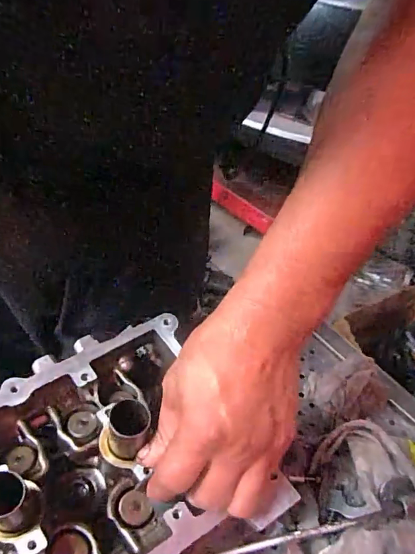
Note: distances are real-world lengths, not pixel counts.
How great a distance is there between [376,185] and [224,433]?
0.154 metres

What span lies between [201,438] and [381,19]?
0.783 ft

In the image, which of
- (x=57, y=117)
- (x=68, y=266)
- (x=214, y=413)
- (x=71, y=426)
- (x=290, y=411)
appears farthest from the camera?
(x=68, y=266)

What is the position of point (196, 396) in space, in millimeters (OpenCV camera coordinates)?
(-6, 68, 253)

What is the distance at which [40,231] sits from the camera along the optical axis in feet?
1.438

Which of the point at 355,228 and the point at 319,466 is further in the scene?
the point at 319,466

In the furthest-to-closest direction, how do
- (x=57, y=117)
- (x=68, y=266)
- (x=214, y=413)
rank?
1. (x=68, y=266)
2. (x=57, y=117)
3. (x=214, y=413)

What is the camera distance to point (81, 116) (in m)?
0.421

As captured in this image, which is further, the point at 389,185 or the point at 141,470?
the point at 141,470

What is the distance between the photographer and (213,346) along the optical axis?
26.5 centimetres

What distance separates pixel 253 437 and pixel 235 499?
0.168 ft

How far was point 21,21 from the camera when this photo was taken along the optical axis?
0.375 m

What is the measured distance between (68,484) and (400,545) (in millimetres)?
257

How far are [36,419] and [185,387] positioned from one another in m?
0.148

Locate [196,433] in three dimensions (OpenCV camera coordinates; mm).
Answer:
(-6, 87, 245)

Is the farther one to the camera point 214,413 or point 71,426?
point 71,426

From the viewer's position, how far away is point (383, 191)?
0.262 metres

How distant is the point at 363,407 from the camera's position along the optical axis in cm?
47.4

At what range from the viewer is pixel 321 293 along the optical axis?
27.0 cm

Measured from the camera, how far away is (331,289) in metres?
0.270

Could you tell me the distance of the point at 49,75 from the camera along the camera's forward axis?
0.399m

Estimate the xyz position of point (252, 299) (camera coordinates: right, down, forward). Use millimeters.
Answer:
(25, 15, 270)

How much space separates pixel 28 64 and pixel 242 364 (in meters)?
0.298
